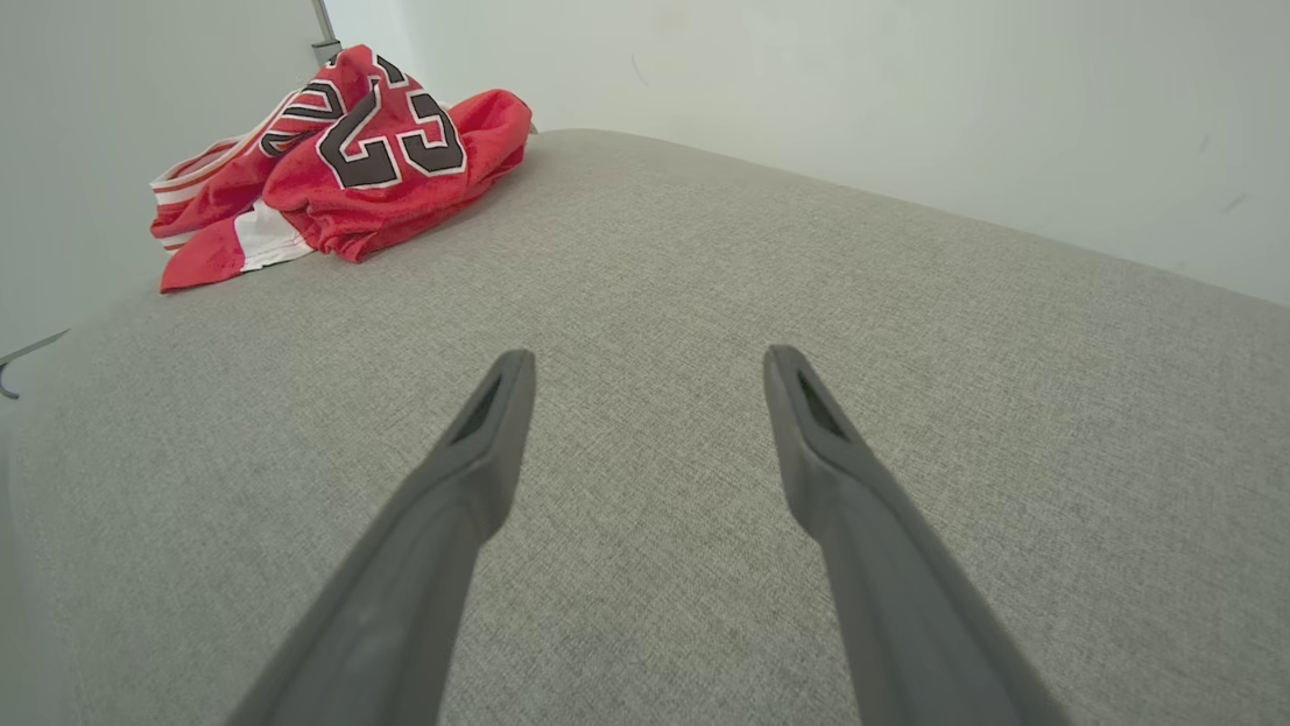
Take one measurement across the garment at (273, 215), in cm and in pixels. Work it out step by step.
Physical size ≈ 21.6 cm
Opposite edges: (162, 290), (440, 105)
Apparent size = √((440 - 162)² + (290 - 105)²) = 334 px
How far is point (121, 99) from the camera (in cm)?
76.1
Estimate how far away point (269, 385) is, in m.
0.268
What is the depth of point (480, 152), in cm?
38.3
